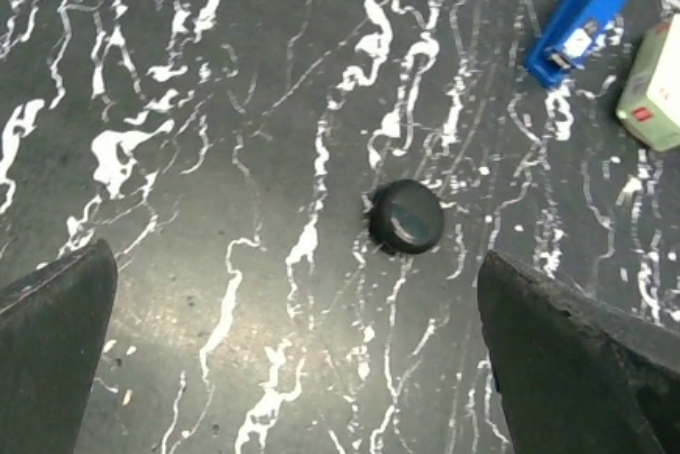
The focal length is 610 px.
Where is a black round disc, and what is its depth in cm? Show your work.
Location: (407, 214)
Edge pixels: (370, 216), (443, 216)
Size in pixels = 443 − 370 = 73 px
True size ≈ 4.9 cm
Depth = focal length × true size / size in pixels = 610 × 4.9 / 73 = 40.9 cm
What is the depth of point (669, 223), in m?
0.504
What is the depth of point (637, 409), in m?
0.080
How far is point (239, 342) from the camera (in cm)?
35.0
